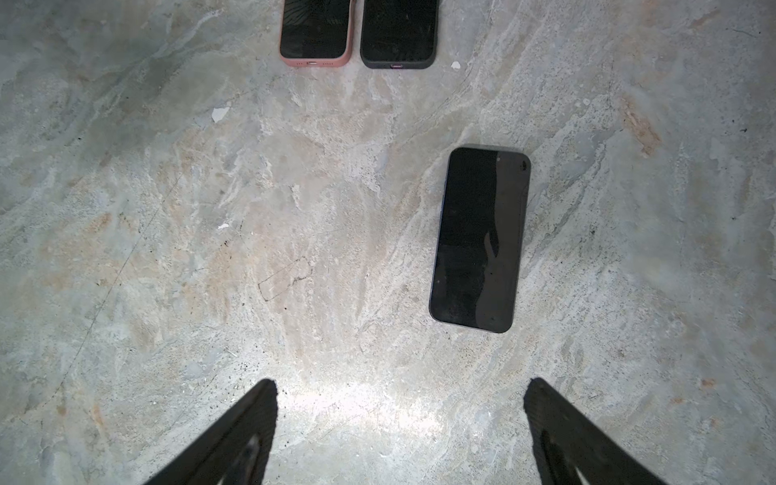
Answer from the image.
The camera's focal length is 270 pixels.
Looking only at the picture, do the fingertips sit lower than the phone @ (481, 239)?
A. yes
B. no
A

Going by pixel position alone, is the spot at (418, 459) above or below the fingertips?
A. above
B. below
B

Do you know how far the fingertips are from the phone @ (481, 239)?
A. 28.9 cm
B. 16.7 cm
B

